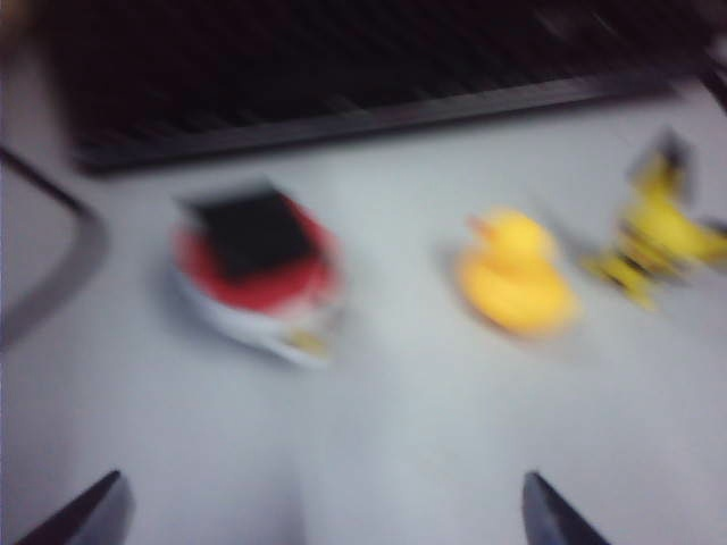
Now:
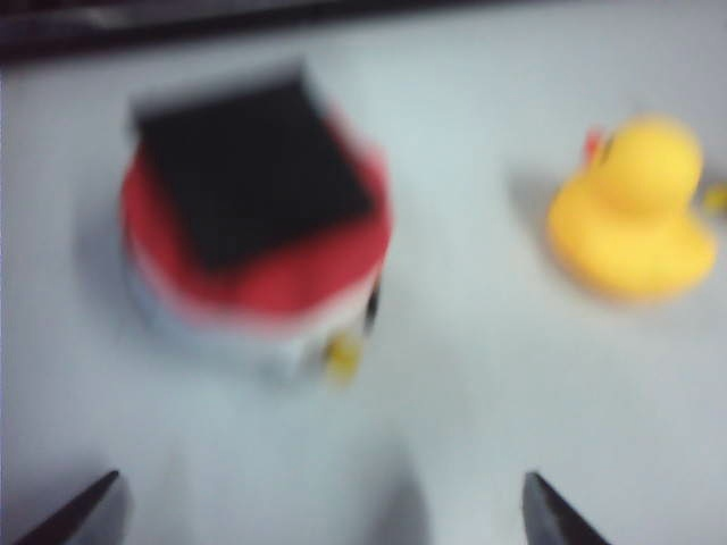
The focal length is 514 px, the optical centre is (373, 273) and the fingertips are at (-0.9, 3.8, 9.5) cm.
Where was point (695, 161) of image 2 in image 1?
[544, 236]
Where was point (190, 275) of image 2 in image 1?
[218, 282]
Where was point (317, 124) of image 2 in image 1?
[284, 210]
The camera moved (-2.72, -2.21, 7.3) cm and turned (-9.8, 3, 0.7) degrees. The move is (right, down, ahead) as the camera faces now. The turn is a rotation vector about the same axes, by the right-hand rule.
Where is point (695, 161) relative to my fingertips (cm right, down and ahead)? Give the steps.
Match in image 1: (544, 236)
Lens distortion: small
Corrected for the turn = (544, 236) rotated by (9.8, -3, -0.7) degrees = (518, 145)
Disparity in x = 518 − 695 = -177 px
Pixels from centre = 518 − 373 = 145 px
Depth = (focal length × move right − pixels from centre × move ahead) ÷ disparity = (514 × (-2.72) − 145 × 7.3) ÷ (-177) = (-1398.08 − 1058.5) ÷ (-177) = -2456.58 ÷ (-177) = 13.9 cm
Right of the camera = (x − centre x) × depth ÷ focal length = (695 − 373) × 13.9 ÷ 514 = 8.7 cm
Down from the camera = (y − centre y) × depth ÷ focal length = (161 − 273) × 13.9 ÷ 514 = -3.0 cm
From the fingertips = (right, down, depth) − fingertips = (8.7, -3.0, 13.9) − (-0.9, 3.8, 9.5) = (9.6, -6.8, 4.4) cm
Between the fingers? no
